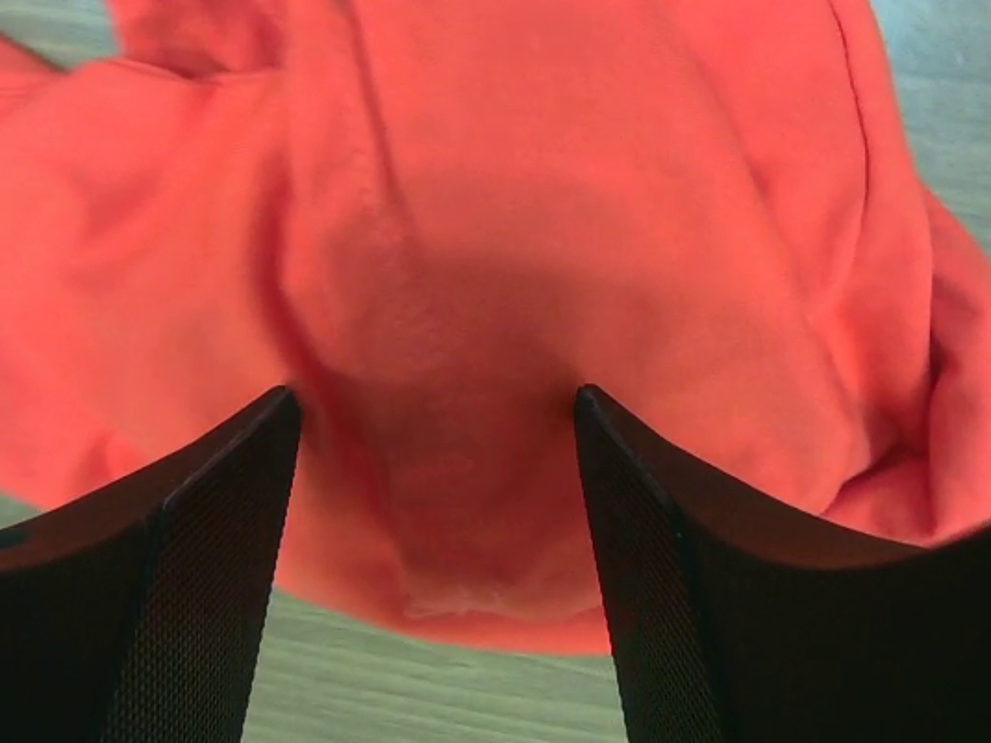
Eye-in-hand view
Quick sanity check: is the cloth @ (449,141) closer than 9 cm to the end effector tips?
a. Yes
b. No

a

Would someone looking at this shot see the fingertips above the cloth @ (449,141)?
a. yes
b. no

b

